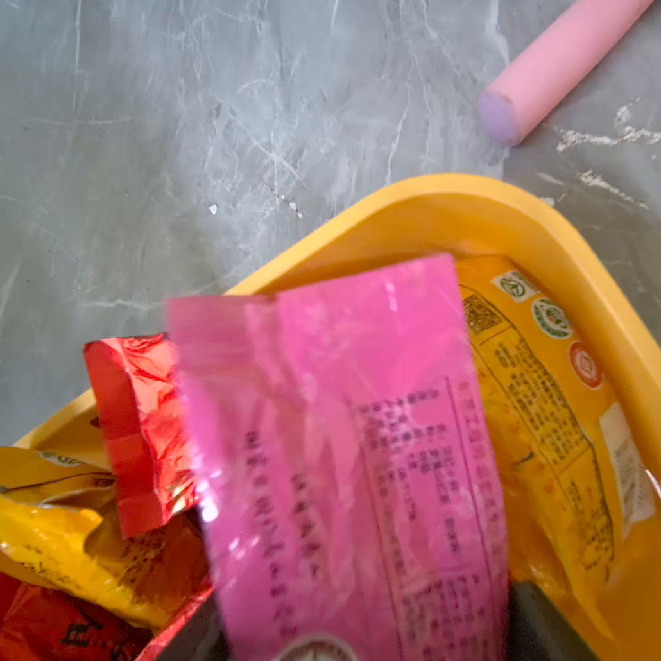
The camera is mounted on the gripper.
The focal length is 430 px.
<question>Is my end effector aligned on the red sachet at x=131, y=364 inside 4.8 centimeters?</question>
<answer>no</answer>
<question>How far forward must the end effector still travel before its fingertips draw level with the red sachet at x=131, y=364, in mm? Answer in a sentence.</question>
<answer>Counting only the direction the gripper points, the red sachet at x=131, y=364 is ahead of the jaw tips by 46 millimeters.</answer>
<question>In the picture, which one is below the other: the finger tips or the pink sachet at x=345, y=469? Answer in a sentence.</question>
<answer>The finger tips appear below the pink sachet at x=345, y=469 in the picture.</answer>
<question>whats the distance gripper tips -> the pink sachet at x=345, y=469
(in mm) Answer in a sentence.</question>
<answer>The Euclidean distance from the gripper fingertips to the pink sachet at x=345, y=469 is 38 millimeters.</answer>
